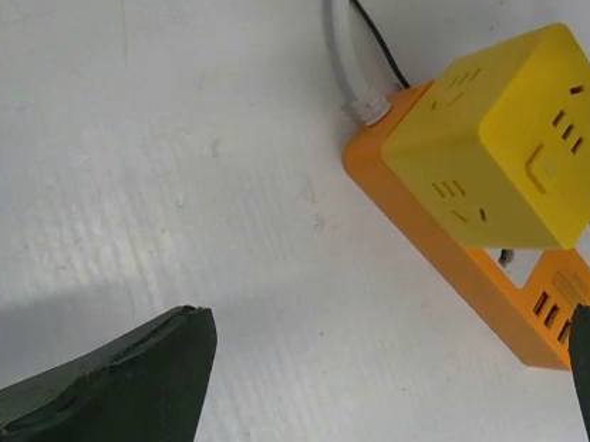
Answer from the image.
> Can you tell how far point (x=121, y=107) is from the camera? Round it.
~23 cm
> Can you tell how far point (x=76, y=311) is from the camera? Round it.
~22 cm
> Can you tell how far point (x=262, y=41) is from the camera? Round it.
~25 cm
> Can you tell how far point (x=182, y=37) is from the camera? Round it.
~24 cm
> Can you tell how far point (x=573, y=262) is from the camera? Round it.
~28 cm
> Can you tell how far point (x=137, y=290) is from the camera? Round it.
~23 cm
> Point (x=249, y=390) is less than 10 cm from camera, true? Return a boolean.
False
